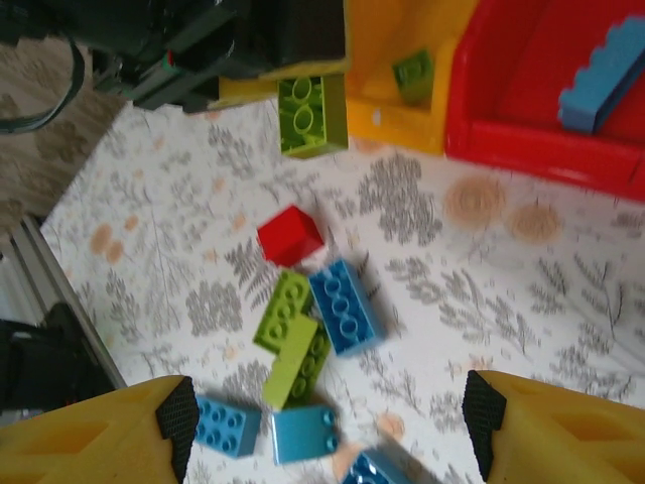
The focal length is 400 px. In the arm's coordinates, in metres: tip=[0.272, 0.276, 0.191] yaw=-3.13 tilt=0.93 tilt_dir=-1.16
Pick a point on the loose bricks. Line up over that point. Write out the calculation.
Loose bricks: pixel (317, 328)
Going straight down, the gripper lands at: (463, 398)
Error right in the picture ≈ -0.084 m
Error up in the picture ≈ 0.046 m
Picture right, in the arm's axes = (cos(yaw), sin(yaw)) = (cos(-3.13), sin(-3.13)) = (-1.000, -0.012)
Picture up, in the arm's axes = (-sin(yaw), cos(yaw)) = (0.012, -1.000)
Move = error right · picture right + error up · picture up = -0.084 · (-1.000, -0.012) + 0.046 · (0.012, -1.000) = (0.085, -0.045) m
Goal = tip + move = (0.272, 0.276) + (0.085, -0.045) = (0.357, 0.231) m
Length of the move = √(0.085² + (-0.045)²) = 0.096 m
Lined up to begin with (within 0.02 m)? 0.096 ≥ 0.02, so no
